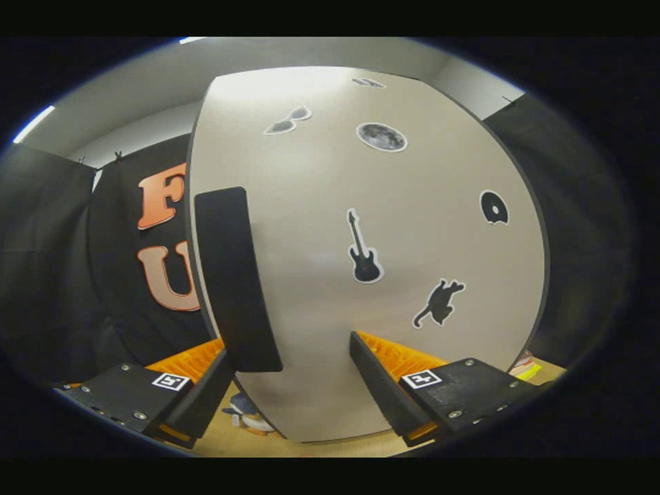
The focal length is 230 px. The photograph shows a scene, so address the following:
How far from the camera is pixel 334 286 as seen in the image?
164 mm

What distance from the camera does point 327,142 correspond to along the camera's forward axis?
7.13 inches

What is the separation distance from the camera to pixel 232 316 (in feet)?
0.362

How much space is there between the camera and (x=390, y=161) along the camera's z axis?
0.618 feet

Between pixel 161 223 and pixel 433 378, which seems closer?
pixel 433 378

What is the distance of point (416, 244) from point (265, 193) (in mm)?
135

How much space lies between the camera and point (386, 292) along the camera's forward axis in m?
0.170

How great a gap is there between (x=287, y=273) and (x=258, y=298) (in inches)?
1.82

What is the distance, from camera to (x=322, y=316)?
0.524 ft

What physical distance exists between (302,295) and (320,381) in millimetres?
90

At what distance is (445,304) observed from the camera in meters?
0.178

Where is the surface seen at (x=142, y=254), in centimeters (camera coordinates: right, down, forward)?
(-57.6, 2.2, 49.2)

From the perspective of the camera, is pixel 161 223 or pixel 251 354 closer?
pixel 251 354

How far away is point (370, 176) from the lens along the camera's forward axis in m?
0.182

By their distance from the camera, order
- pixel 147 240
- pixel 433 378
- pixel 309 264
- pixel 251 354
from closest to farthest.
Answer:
pixel 433 378 < pixel 251 354 < pixel 309 264 < pixel 147 240

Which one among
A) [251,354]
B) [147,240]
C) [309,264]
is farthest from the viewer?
[147,240]

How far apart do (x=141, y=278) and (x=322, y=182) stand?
69.6 cm

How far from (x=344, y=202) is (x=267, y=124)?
117 mm

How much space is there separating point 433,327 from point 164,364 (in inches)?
8.21

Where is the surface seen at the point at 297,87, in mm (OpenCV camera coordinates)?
(-28, -217, 192)

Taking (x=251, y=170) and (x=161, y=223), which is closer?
(x=251, y=170)

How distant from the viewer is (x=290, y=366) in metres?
0.150

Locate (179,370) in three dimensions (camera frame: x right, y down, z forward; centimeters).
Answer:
(-7.4, 7.2, 7.4)
